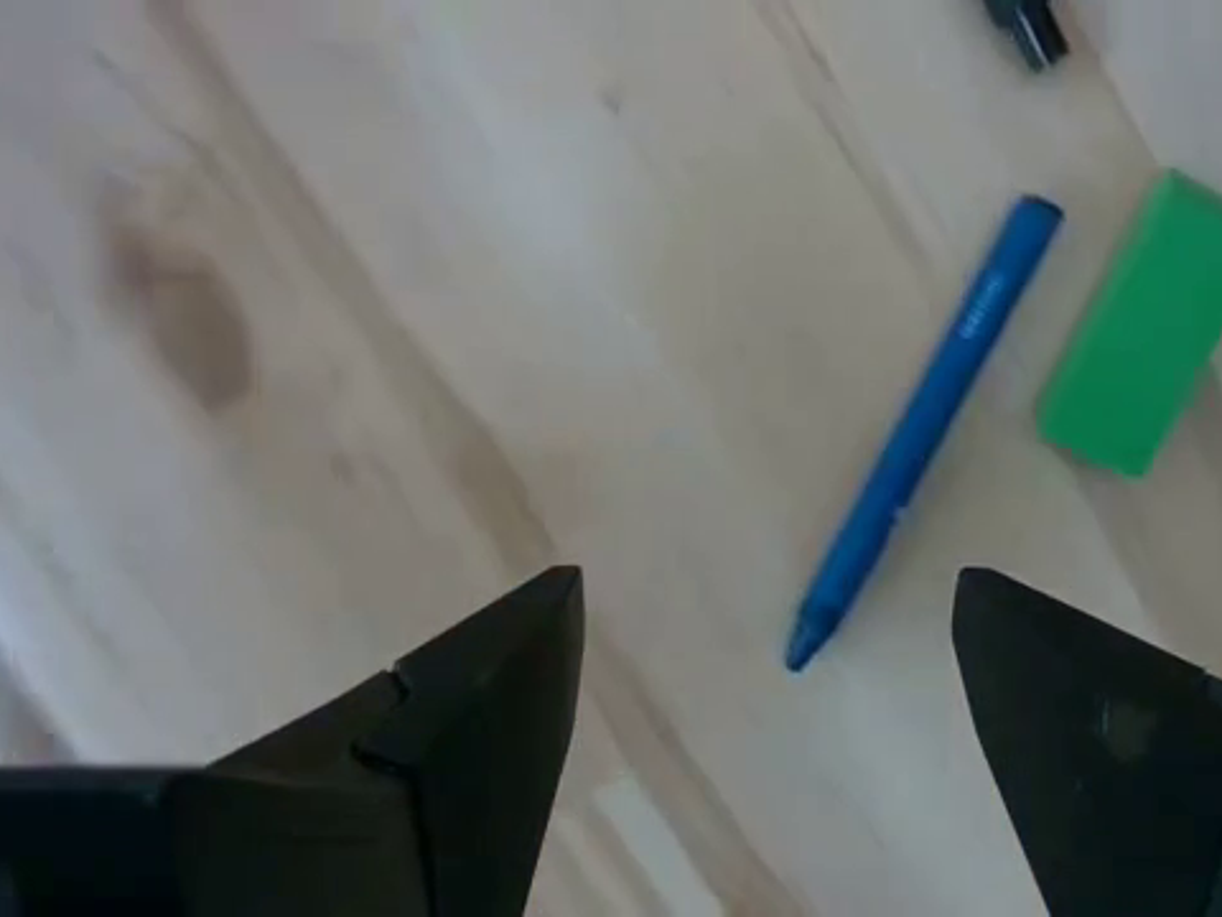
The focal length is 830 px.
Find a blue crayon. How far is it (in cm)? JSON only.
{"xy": [933, 426], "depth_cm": 14.1}
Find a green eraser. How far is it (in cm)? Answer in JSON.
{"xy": [1154, 322], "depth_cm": 13.8}
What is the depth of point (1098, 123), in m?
0.139
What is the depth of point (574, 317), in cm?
14.4
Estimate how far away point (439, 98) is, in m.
0.141
